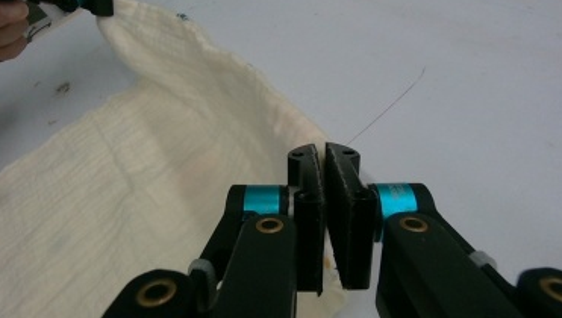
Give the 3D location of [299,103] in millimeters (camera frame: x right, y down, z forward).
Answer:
(14, -41, 244)

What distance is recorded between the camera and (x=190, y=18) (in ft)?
1.229

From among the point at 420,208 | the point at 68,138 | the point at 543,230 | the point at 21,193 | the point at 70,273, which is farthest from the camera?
the point at 68,138

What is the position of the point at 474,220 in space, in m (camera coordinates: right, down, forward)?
(0.097, 0.031, 0.162)

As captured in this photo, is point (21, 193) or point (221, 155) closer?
point (221, 155)

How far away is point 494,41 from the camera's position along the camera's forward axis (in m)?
0.226

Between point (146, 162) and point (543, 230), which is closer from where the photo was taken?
point (543, 230)

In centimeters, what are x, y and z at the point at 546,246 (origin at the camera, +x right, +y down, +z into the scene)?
(12.0, 4.0, 14.6)

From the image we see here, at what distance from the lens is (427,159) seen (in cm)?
18.8

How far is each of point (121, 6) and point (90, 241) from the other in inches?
7.25

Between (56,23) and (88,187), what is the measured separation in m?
0.356

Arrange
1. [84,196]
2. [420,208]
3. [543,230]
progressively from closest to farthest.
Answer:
[420,208] < [543,230] < [84,196]

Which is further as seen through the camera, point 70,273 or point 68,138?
point 68,138

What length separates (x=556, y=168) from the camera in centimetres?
16.5

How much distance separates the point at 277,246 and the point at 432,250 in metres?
0.029

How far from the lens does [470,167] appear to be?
0.585 feet

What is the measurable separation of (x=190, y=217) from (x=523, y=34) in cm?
25.7

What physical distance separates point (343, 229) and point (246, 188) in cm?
2.7

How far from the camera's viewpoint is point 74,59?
396mm

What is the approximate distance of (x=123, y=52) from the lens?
28.0cm

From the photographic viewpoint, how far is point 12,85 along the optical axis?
1.328 ft

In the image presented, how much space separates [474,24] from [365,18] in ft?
0.277

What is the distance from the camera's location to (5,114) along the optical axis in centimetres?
36.7
